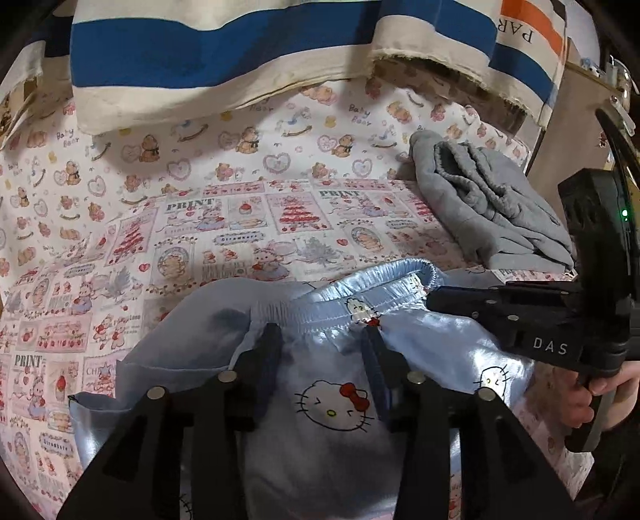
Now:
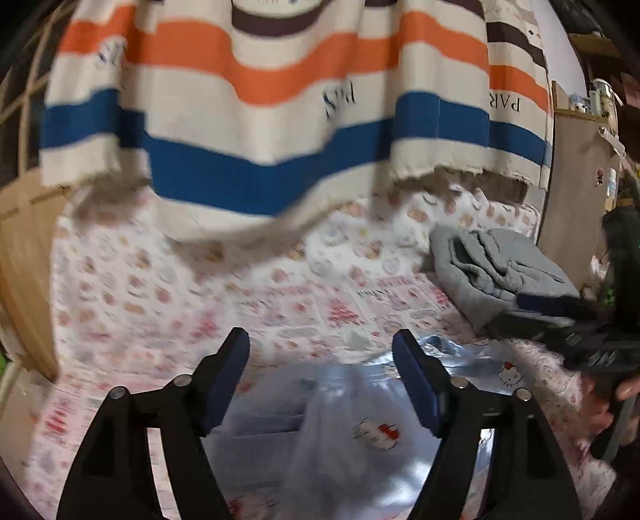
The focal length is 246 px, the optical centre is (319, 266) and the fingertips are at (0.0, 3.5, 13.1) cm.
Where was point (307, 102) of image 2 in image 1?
out of view
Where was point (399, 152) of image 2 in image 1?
[388, 27]
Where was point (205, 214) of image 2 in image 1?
[128, 96]
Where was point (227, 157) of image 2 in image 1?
[158, 23]
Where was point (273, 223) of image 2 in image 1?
[212, 98]
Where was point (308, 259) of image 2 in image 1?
[260, 151]
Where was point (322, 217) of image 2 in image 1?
[280, 100]
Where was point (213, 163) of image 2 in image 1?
[142, 33]
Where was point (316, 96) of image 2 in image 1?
out of view
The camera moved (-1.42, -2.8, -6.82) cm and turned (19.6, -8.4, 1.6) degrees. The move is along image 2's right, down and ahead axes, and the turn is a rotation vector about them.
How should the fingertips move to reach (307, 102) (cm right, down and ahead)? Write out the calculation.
In image 1: out of view, so can't triangulate
Depth: about 21.5 cm
Right of the camera: about -1.2 cm
Down from the camera: about -17.2 cm
From the fingertips = (right, down, depth) - fingertips = (-1.2, -17.2, 21.5) - (0.0, 3.5, 13.1) = (-1.2, -20.7, 8.4) cm
If I closed now, would that point be between the fingertips? no
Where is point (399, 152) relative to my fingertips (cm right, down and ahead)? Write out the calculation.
In image 1: (388, 27)
Lens distortion: too large to triangulate
Depth: about 26.2 cm
Right of the camera: about 9.7 cm
Down from the camera: about -13.8 cm
From the fingertips = (right, down, depth) - fingertips = (9.7, -13.8, 26.2) - (0.0, 3.5, 13.1) = (9.7, -17.3, 13.1) cm
If I closed now, would that point be between the fingertips? no
